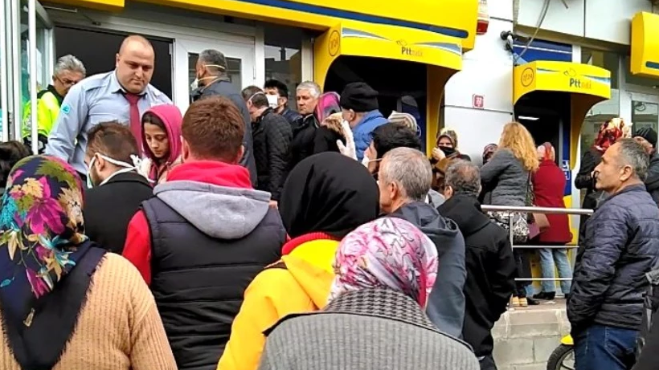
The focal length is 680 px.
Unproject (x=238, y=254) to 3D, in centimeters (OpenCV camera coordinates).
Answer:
(-32, 25, 240)

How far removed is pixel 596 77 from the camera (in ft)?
31.2

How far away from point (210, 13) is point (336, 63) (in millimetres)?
1656

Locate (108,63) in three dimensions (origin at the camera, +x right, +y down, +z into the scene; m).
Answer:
(-2.46, -1.34, 7.60)

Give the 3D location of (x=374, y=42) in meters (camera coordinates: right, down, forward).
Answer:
(0.50, -1.60, 7.76)

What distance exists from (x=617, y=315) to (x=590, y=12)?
7.69 m

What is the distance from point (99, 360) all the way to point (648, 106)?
1146cm

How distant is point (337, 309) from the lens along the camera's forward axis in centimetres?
167

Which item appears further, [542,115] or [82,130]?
[542,115]

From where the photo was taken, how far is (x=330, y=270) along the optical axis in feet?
6.85

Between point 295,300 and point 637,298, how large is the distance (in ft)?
8.94

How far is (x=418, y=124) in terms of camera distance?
9027mm

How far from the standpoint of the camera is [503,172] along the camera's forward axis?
694cm

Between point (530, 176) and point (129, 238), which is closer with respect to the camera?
point (129, 238)

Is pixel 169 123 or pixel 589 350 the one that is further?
pixel 589 350

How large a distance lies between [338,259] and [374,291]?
0.47 ft

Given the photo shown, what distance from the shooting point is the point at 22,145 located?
4064mm

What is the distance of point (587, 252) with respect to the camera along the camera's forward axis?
4084 millimetres

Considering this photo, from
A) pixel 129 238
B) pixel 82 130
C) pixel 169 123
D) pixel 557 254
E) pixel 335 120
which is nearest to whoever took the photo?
pixel 129 238

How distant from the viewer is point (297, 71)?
27.4 ft

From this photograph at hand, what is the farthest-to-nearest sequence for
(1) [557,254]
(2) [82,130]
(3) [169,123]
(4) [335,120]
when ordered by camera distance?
(1) [557,254] → (4) [335,120] → (2) [82,130] → (3) [169,123]

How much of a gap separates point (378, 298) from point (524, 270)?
6.15 metres

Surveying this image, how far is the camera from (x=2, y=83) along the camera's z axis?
4.61 meters
